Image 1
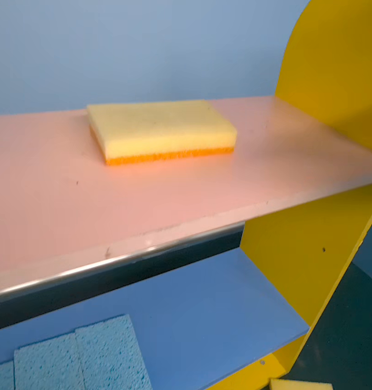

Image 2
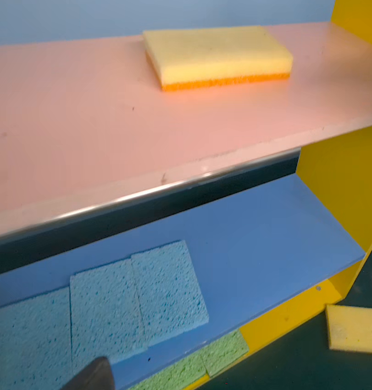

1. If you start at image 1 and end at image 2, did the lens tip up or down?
down
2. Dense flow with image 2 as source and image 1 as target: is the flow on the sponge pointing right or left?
left
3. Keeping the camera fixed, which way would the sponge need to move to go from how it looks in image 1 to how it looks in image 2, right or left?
right
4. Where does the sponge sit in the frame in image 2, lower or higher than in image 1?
higher
